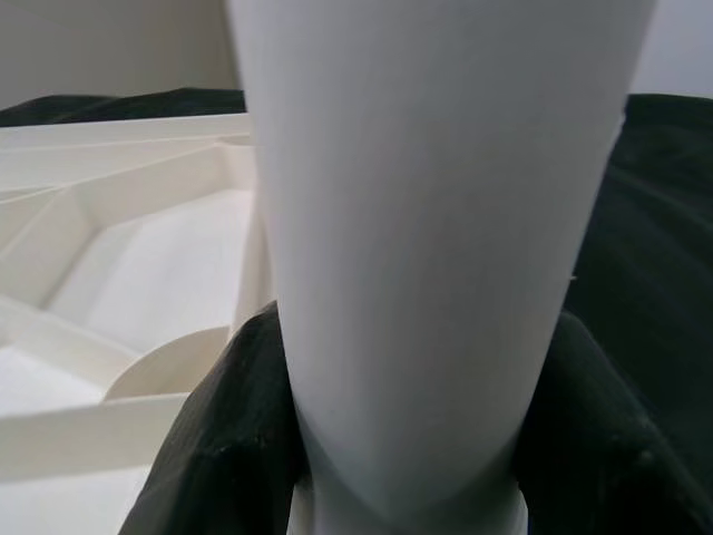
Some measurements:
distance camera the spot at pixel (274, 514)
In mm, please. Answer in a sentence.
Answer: Along the camera's viewing axis, the spot at pixel (274, 514) is 58 millimetres out.
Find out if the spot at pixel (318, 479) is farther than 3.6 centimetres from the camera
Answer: Yes
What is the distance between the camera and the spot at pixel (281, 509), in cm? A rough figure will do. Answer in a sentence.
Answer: Measured from the camera, the spot at pixel (281, 509) is 6 centimetres away.
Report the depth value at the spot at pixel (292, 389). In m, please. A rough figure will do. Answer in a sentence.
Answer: The spot at pixel (292, 389) lies at roughly 0.06 metres from the camera.
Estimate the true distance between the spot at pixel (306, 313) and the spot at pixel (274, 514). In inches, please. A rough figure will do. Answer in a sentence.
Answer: A straight line from the spot at pixel (306, 313) to the spot at pixel (274, 514) would be 1 inch long.
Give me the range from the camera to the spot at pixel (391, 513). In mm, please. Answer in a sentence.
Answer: The camera is separated from the spot at pixel (391, 513) by 62 millimetres.
